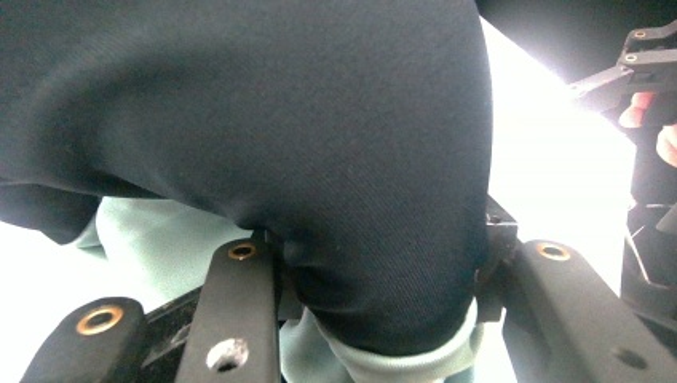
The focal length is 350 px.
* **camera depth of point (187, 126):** 0.06 m
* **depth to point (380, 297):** 0.07 m
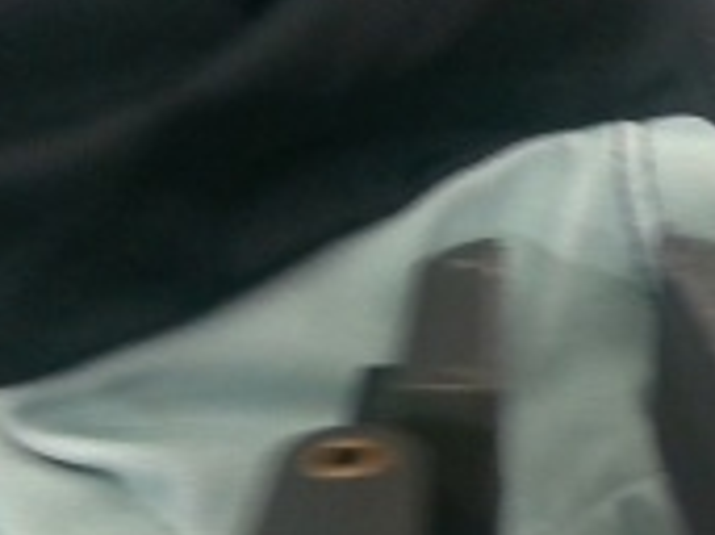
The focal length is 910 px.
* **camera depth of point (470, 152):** 0.13 m
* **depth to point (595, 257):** 0.11 m
